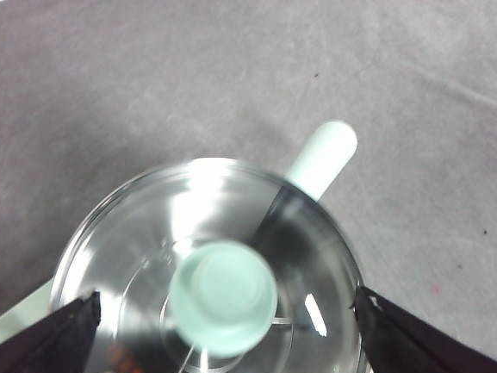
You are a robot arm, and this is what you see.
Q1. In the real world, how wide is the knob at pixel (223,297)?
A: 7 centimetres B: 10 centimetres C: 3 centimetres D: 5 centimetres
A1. D

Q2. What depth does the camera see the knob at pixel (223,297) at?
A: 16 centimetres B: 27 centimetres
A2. A

